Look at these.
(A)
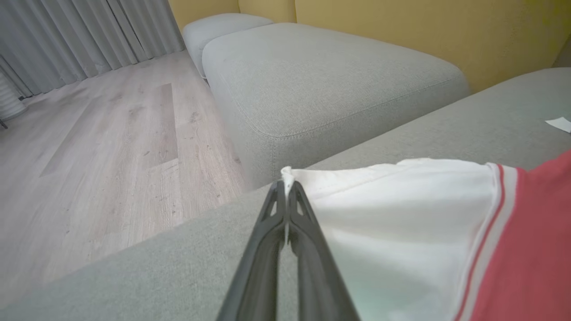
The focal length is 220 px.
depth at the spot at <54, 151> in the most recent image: 4.1 ft
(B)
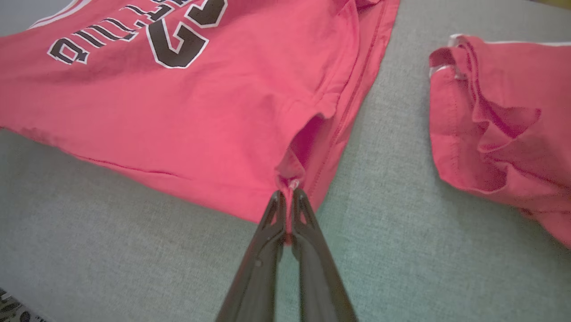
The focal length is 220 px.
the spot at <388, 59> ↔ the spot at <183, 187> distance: 0.7 ft
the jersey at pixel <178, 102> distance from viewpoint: 0.6 ft
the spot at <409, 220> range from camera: 0.5 ft
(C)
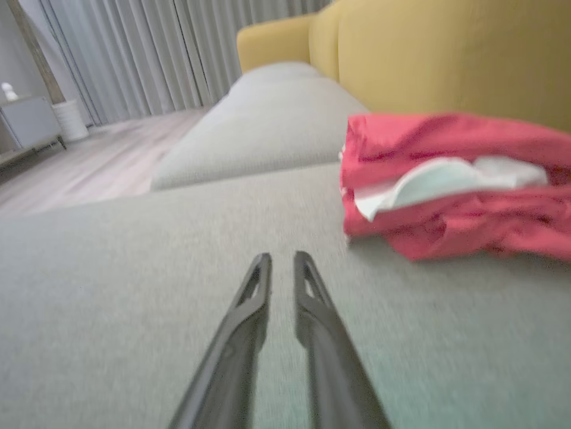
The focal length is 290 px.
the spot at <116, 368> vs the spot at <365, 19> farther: the spot at <365, 19>
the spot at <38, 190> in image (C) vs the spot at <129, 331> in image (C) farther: the spot at <38, 190> in image (C)
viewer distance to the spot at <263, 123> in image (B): 0.5 ft
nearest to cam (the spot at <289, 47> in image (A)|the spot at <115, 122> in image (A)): the spot at <289, 47> in image (A)
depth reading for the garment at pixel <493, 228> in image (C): 0.6 ft
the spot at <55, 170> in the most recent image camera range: 6.9 ft
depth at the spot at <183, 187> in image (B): 0.5 ft
